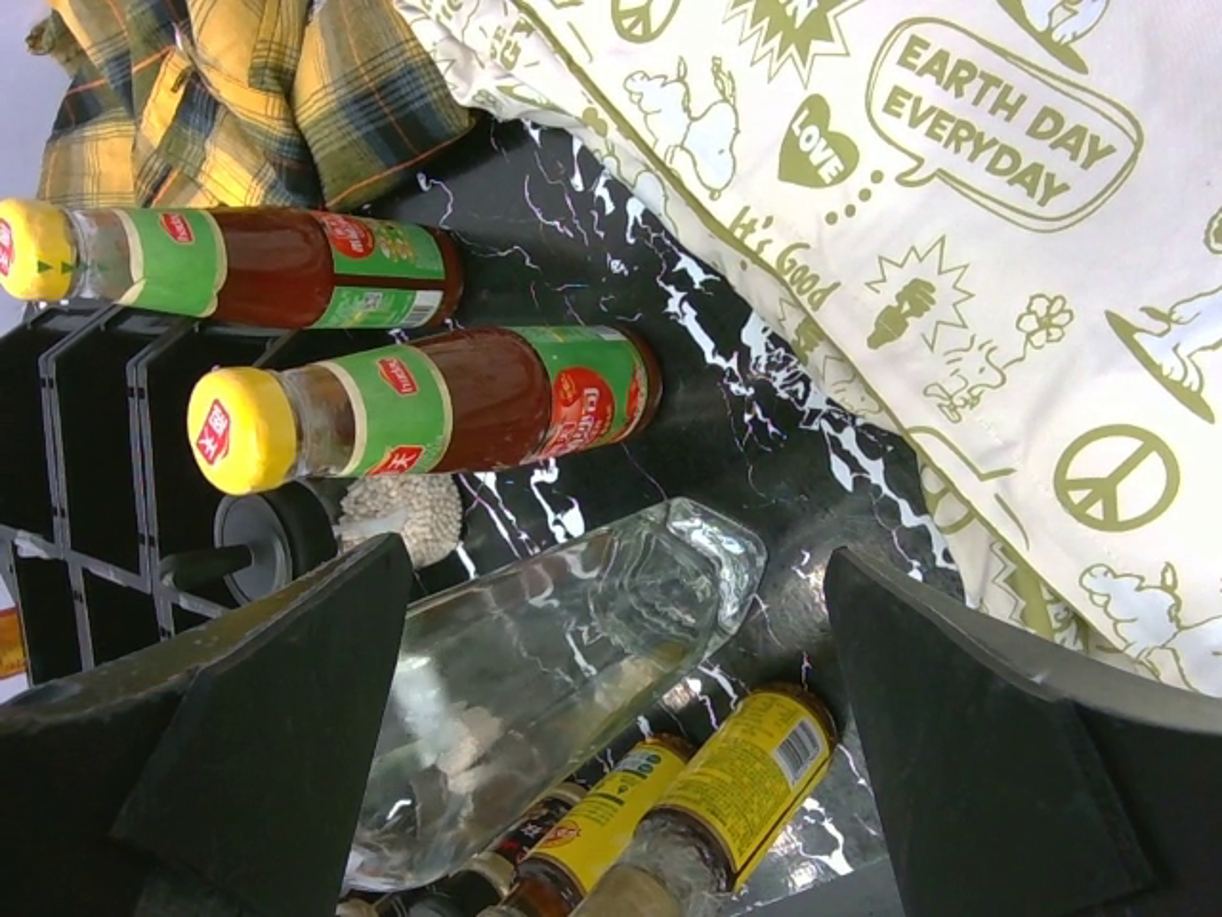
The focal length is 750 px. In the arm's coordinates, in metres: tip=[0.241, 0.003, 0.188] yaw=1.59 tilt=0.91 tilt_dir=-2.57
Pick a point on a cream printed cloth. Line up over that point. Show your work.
Cream printed cloth: pixel (961, 195)
Going straight down, the gripper lands at: (865, 463)
Gap right in the image ≈ 0.041 m
Gap up in the image ≈ 0.088 m
Image right, in the arm's axes = (cos(yaw), sin(yaw)) = (cos(1.59), sin(1.59)) = (-0.019, 1.000)
Image up, in the arm's axes = (-sin(yaw), cos(yaw)) = (-1.000, -0.019)
Move = gap right × image right + gap up × image up = 0.041 × (-0.019, 1.000) + 0.088 × (-1.000, -0.019) = (-0.089, 0.039) m
Goal = tip + move = (0.241, 0.003) + (-0.089, 0.039) = (0.152, 0.042) m
Length of the move = √((-0.089)² + 0.039²) = 0.097 m
Lined up before moving (within 0.02 m)? 0.097 ≥ 0.02, so no
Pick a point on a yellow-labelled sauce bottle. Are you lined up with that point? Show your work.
Yellow-labelled sauce bottle: pixel (711, 830)
Going straight down, the gripper lands at: (865, 463)
Gap right in the image ≈ -0.017 m
Gap up in the image ≈ -0.107 m
Image right, in the arm's axes = (cos(yaw), sin(yaw)) = (cos(1.59), sin(1.59)) = (-0.019, 1.000)
Image up, in the arm's axes = (-sin(yaw), cos(yaw)) = (-1.000, -0.019)
Move = gap right × image right + gap up × image up = -0.017 × (-0.019, 1.000) + (-0.107) × (-1.000, -0.019) = (0.107, -0.015) m
Goal = tip + move = (0.241, 0.003) + (0.107, -0.015) = (0.348, -0.012) m
Length of the move = √(0.107² + (-0.015)²) = 0.108 m
Lined up (within 0.02 m)? 0.108 ≥ 0.02, so no
